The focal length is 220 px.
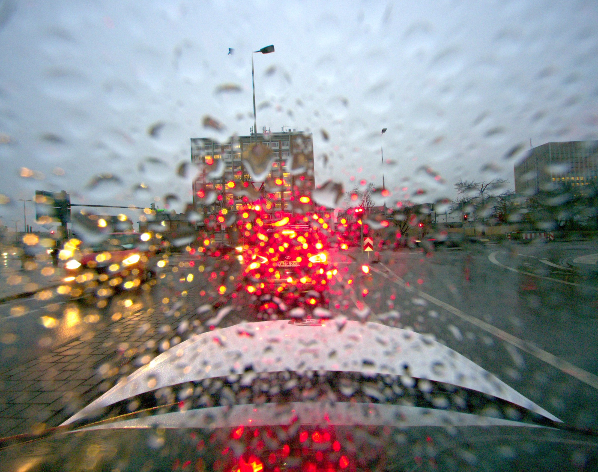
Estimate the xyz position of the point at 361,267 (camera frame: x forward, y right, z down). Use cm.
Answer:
(1244, 323, 179)

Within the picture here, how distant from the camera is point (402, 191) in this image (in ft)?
38.6

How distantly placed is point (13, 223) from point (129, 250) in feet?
242

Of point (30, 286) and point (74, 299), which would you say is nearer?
point (74, 299)

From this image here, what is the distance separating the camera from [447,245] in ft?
57.2

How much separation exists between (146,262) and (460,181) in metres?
53.1

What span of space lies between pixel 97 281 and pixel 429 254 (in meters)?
16.5

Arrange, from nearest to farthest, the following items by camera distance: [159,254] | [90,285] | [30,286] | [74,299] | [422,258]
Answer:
[74,299]
[90,285]
[159,254]
[30,286]
[422,258]

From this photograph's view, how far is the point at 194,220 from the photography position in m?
77.7

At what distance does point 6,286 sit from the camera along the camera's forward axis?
390 inches

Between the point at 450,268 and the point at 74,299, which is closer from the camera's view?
the point at 74,299

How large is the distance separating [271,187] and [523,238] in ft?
83.3

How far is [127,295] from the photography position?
24.4 ft

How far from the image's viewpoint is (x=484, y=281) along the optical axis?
6.90 metres

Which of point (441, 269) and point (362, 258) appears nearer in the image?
point (441, 269)

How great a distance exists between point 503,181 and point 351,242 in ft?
156

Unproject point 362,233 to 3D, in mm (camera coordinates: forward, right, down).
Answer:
(12556, 3314, -67)

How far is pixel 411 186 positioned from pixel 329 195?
18.2 feet

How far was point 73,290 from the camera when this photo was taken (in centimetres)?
671

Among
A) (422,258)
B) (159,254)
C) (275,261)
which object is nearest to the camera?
(275,261)

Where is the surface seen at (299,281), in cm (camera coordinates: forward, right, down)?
(478, -8, 98)

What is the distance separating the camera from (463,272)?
829 cm

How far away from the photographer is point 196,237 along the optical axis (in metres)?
66.2
